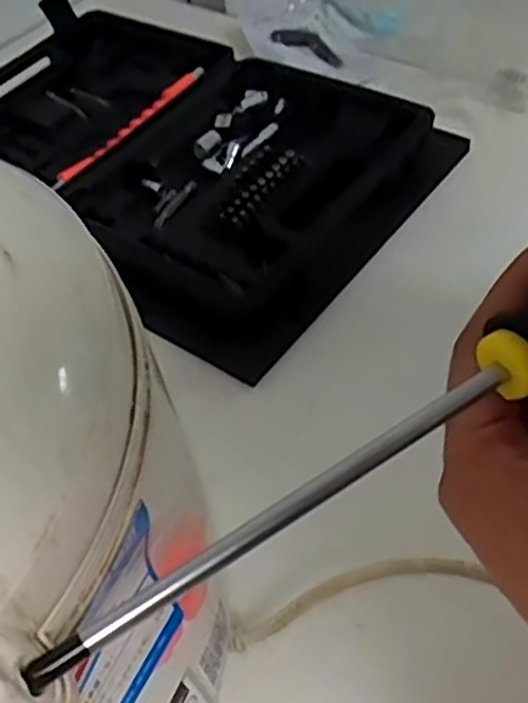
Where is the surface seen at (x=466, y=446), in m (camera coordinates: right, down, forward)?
(0.050, 0.024, 0.183)

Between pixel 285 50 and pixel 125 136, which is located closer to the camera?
pixel 125 136

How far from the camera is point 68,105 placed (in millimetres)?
587

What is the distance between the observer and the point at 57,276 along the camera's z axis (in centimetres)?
18.8

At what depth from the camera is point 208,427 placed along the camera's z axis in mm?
400

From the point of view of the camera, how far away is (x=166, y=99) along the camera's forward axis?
556mm

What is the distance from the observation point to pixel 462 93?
56.0 cm

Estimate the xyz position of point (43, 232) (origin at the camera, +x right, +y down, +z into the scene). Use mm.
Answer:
(-58, -31, 197)

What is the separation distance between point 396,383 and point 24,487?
0.279 m

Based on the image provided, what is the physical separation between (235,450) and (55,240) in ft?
0.704

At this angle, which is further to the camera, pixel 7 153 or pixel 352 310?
pixel 7 153

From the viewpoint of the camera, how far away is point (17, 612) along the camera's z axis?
0.148 metres

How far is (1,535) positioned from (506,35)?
1.683ft

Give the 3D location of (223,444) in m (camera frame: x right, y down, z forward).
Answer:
(-0.022, 0.050, 0.394)

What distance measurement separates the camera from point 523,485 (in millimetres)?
172

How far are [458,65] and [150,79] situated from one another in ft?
0.794

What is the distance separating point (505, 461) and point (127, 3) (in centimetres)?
70.8

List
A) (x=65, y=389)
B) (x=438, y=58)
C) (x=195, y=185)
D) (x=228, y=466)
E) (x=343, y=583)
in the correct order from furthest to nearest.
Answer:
(x=438, y=58), (x=195, y=185), (x=228, y=466), (x=343, y=583), (x=65, y=389)

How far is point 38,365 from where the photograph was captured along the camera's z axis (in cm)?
16.7

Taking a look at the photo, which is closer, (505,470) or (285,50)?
(505,470)

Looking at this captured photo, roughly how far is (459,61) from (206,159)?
0.664 feet

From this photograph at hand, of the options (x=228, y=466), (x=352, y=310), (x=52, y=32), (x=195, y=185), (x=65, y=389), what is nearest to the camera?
(x=65, y=389)

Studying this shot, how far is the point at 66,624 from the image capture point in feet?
0.528
